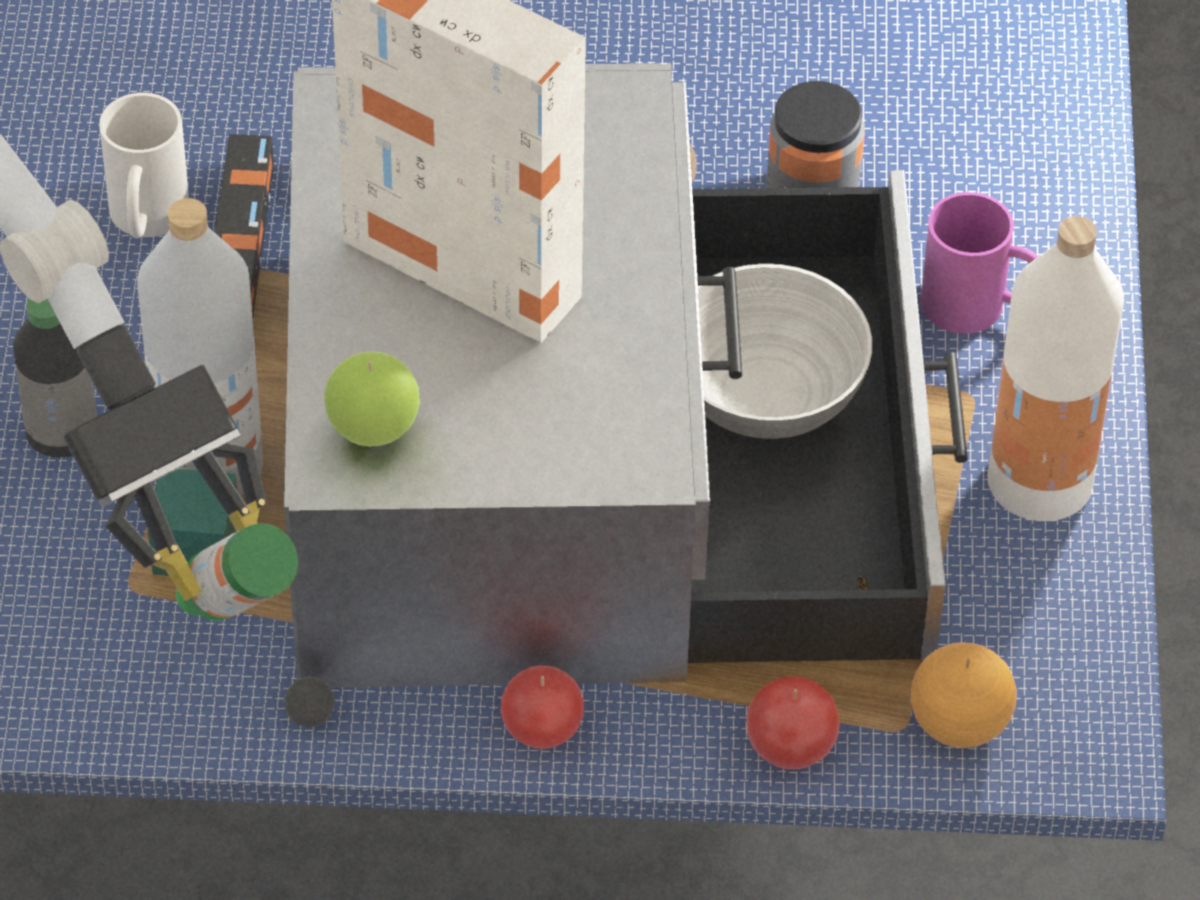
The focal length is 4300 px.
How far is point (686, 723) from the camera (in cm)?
341.2
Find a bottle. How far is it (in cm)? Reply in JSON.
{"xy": [241, 572], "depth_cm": 307.8}
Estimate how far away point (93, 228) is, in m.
3.132
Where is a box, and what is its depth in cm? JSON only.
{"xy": [465, 151], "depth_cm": 324.0}
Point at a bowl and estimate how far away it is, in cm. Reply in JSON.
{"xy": [783, 352], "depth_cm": 363.2}
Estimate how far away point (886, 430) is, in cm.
358.9
